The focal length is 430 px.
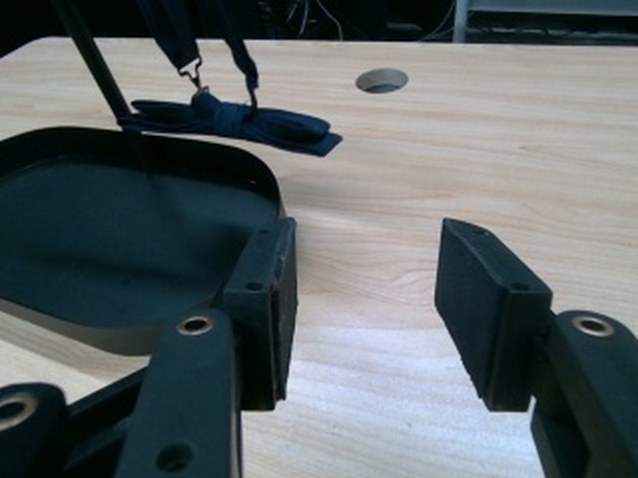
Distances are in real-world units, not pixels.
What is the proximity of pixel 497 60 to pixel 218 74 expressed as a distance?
0.283 meters

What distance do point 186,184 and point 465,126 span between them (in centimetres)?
22.2

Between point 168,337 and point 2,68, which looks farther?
point 2,68

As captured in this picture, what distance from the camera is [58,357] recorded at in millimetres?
245

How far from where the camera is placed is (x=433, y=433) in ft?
0.615

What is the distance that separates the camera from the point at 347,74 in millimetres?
423

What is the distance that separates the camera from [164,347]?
6.7cm

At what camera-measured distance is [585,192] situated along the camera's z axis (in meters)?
0.271

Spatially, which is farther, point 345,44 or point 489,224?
point 345,44

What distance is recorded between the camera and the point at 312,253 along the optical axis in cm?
27.0

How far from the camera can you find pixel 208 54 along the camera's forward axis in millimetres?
505

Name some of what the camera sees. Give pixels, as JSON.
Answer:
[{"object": "bow tie", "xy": [230, 124]}]

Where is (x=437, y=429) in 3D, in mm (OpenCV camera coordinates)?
(52, 84, 188)

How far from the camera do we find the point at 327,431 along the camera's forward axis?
0.194 meters

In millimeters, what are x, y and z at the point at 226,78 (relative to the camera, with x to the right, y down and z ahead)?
(-97, -168, 456)

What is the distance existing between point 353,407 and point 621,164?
0.243 meters

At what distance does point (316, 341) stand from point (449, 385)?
0.070 meters

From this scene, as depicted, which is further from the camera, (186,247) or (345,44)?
(345,44)
